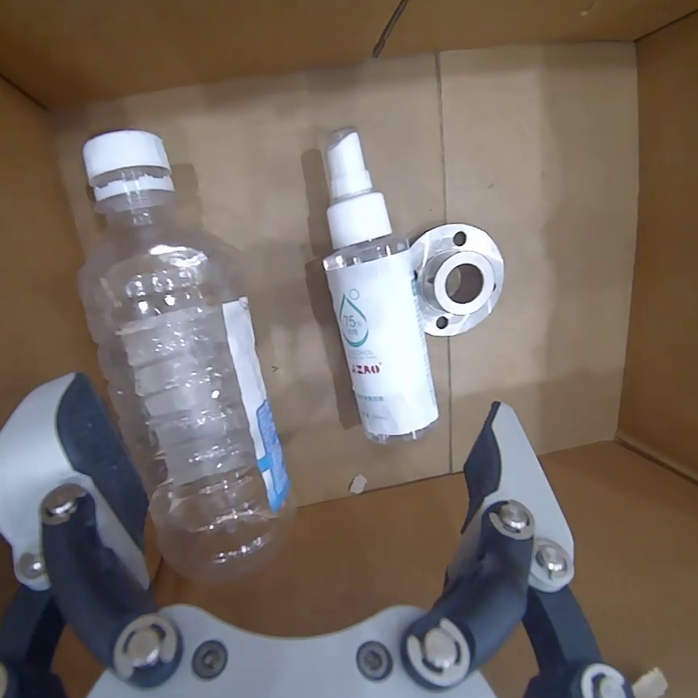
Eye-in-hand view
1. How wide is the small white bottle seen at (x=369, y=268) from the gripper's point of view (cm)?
The width across the small white bottle seen at (x=369, y=268) works out to 3.7 cm.
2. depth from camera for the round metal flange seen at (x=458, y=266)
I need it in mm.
The estimated depth of the round metal flange seen at (x=458, y=266) from the camera is 186 mm.
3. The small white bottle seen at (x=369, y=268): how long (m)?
The span of the small white bottle seen at (x=369, y=268) along its longest direction is 0.143 m.
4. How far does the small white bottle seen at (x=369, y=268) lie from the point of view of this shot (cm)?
From the viewpoint of this photo, the small white bottle seen at (x=369, y=268) is 16.4 cm away.
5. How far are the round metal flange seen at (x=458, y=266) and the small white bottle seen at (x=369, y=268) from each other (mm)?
The round metal flange seen at (x=458, y=266) and the small white bottle seen at (x=369, y=268) sit about 54 mm from each other.
